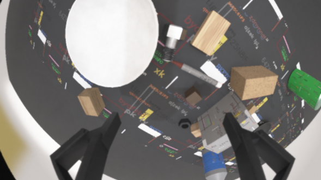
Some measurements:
What is the lateral distance, with direction, from the gripper tips to the bowl at 112,32, in metres?

Left: 0.107 m.

Measure the sideways offset of the marker at 197,74 from the jaws. In metres, please.

Right: 0.044 m.

From the wrist camera view, how far is the nut at 185,126 from the fingertips, in metres?

0.185 m.

how far in front of the tool tip is the block at 193,96, along the approach
In metres, please.

0.103 m.

The gripper should point straight at the box at 215,119. How far must it move in each in-plane direction, in metres?

Right: 0.084 m; down: 0.087 m.

Find the distance between the bowl at 112,32 and the camera. In metres, please.

0.178 m.

